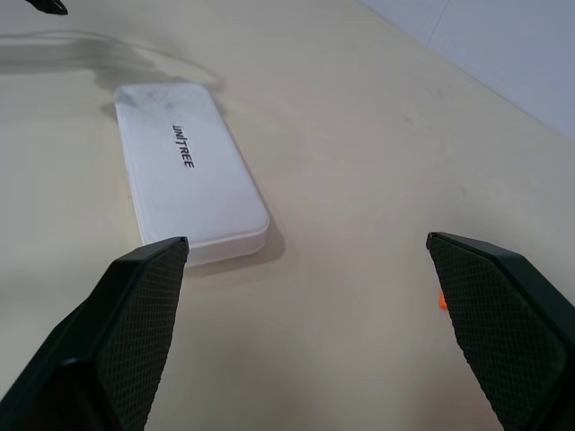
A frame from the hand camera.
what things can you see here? a white unitree box, two black gripper fingers, a bit of something orange
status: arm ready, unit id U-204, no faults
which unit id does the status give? the unit id is U-204.
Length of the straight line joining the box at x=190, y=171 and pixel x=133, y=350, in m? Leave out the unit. 0.165
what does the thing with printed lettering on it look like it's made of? smooth plastic, by the look of it
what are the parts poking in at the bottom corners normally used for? gripping and picking things up
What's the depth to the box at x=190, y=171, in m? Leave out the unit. 0.219
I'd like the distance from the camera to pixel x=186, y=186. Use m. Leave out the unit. 0.210
